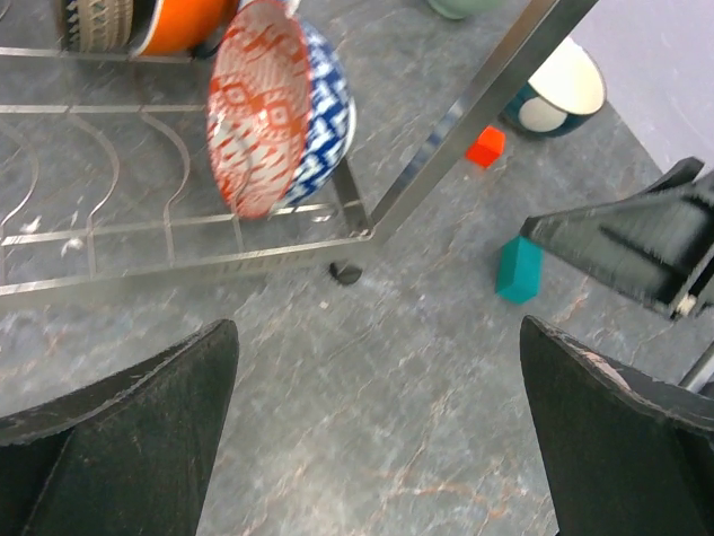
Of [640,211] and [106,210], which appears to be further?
[106,210]

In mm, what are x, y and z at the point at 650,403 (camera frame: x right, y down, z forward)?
(50, 23, 80)

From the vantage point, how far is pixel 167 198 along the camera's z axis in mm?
336

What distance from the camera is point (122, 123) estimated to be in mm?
346

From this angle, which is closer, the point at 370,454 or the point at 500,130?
the point at 370,454

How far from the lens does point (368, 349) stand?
1.125ft

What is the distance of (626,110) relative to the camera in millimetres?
587

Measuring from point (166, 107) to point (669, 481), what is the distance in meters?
0.378

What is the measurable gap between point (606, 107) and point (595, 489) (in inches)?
23.37

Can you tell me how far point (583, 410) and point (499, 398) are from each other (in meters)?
0.280

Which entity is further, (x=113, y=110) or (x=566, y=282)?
(x=566, y=282)

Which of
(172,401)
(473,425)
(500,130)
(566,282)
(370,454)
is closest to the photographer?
(172,401)

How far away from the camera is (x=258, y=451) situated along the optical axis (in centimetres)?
29.3

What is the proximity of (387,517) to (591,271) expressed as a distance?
0.193 meters

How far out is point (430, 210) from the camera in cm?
41.2

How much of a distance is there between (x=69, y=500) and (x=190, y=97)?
353 millimetres

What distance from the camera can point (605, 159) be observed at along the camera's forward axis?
0.530m

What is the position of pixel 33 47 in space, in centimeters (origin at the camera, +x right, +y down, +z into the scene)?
(-22.2, -15.1, 34.5)

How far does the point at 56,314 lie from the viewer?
11.29 inches

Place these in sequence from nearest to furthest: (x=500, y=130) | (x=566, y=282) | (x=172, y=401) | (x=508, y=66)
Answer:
(x=172, y=401) < (x=508, y=66) < (x=566, y=282) < (x=500, y=130)

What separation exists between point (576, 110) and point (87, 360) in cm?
43.8

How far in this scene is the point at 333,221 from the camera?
37.4 centimetres

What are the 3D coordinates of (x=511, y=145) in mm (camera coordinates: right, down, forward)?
(156, -124, 482)
